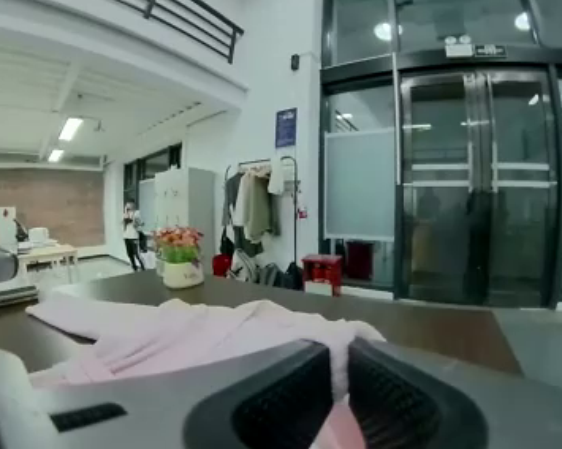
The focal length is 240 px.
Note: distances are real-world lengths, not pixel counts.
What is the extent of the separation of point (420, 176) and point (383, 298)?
137.6 centimetres

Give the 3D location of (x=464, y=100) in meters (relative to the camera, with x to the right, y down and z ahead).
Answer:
(1.746, -1.272, 1.743)

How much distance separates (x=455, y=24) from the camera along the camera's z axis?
1.721m

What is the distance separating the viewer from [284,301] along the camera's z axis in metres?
0.611

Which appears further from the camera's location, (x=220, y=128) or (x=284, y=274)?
(x=220, y=128)

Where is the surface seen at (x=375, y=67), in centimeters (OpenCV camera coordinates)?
(97.1, -177.5, 221.9)

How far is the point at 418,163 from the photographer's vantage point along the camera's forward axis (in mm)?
2095

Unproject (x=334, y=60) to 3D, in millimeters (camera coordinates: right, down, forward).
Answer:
(599, -2124, 2673)

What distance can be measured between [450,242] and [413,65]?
6.287 feet

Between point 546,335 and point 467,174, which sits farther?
point 467,174

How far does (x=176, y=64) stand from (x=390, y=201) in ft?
8.984

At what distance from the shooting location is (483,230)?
173.0 centimetres

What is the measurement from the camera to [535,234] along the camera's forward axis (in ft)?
4.644

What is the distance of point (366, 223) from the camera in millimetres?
2518

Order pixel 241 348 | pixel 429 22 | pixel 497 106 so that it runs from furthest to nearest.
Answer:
1. pixel 429 22
2. pixel 497 106
3. pixel 241 348

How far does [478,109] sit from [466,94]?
0.214 meters

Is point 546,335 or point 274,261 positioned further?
point 274,261

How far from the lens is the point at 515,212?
1.533 metres

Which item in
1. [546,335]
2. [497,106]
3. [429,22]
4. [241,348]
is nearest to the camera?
[241,348]

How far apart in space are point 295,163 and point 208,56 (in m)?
1.690

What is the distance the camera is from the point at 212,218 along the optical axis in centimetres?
350.6

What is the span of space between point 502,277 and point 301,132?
2.610 meters

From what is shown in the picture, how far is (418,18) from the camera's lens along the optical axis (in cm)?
196.4
